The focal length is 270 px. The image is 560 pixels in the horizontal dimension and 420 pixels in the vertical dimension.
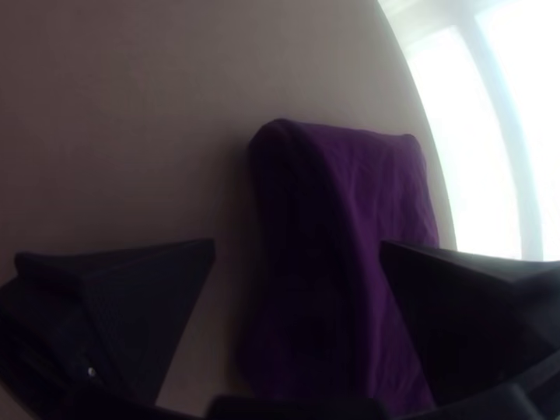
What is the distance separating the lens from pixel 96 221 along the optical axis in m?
0.10

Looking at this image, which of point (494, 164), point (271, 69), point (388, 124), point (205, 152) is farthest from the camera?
point (494, 164)

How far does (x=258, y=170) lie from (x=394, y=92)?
0.939ft

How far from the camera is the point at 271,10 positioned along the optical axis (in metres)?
0.20

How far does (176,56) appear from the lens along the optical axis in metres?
0.14

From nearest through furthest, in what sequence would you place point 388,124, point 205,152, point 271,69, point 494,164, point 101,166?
1. point 101,166
2. point 205,152
3. point 271,69
4. point 388,124
5. point 494,164

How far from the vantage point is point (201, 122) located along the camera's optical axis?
14.5 centimetres

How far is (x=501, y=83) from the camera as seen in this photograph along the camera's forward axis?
36.1 centimetres

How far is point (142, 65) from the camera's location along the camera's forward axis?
0.12m

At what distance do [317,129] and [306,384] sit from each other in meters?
0.13

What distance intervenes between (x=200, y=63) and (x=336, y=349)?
181mm

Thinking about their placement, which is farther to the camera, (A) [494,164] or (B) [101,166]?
(A) [494,164]

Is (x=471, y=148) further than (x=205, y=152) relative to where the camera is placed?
Yes

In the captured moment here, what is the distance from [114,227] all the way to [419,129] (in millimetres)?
410

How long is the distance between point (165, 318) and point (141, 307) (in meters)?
0.01

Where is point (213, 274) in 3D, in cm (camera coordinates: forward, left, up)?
(13.8, 3.6, -3.5)

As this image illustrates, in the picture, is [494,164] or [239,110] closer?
[239,110]

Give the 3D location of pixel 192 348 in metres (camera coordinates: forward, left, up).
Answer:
(0.123, 0.047, -0.074)

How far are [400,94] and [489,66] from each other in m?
0.29

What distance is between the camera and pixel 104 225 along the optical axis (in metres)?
0.11

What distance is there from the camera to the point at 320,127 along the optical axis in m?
0.13

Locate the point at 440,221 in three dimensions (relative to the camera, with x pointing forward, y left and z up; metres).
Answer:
(0.358, -0.245, -0.023)

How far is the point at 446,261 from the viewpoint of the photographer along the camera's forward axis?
0.201 feet
